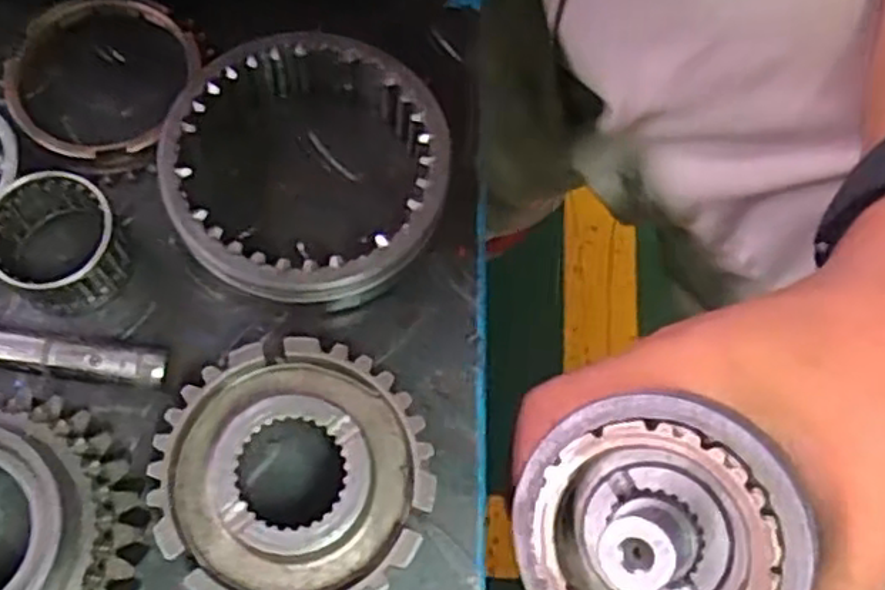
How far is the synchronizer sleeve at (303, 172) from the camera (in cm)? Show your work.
Endpoints: (157, 167), (452, 167)
Real span ≈ 8.6 cm
Apparent span = 452 - 157 = 295 px
Focal length ≈ 860 px
Depth = focal length × real span / apparent span = 860 × 8.6 / 295 = 25.1 cm
